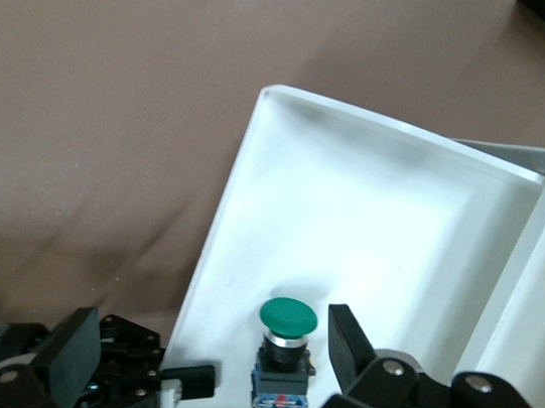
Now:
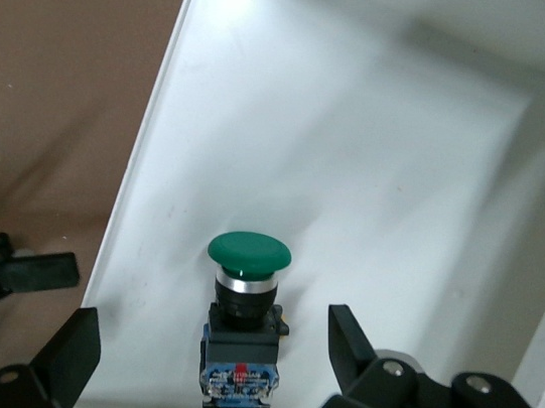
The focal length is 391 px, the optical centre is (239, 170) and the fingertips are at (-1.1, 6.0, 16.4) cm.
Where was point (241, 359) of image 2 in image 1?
[281, 391]
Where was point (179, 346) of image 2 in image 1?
[235, 376]
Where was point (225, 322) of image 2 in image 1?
[270, 364]
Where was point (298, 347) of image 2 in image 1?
[321, 380]
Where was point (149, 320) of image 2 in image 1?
[214, 358]
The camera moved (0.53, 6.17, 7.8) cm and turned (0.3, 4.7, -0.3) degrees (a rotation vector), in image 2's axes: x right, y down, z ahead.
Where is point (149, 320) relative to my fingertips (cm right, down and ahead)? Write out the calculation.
In image 1: (214, 358)
Lens distortion: small
With the camera's turn undone = (214, 358) rotated by (-0.3, -4.7, 0.3) degrees = (180, 362)
Parallax in y = 362 - 320 = 42 px
Pixels from centre = 362 - 170 = 192 px
Depth = (focal length * move down - pixels from centre * move ahead) / parallax = (391 * 6.17 - 192 * 7.8) / 42 = (2412.47 - 1497.6) / 42 = 914.87 / 42 = 21.8 cm
Right of the camera = (x - centre x) * depth / focal length = (149 - 239) * 21.8 / 391 = -5.0 cm
Down from the camera = (y - centre y) * depth / focal length = (320 - 170) * 21.8 / 391 = 8.4 cm
From the fingertips = (right, down, depth) - fingertips = (-5.0, 8.4, 21.8) - (-1.1, 6.0, 16.4) = (-3.9, 2.4, 5.4) cm
Would the fingertips close on that exact spot? no
